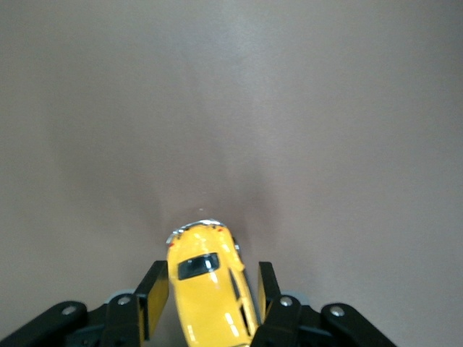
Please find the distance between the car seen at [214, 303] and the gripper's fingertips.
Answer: 0.6in
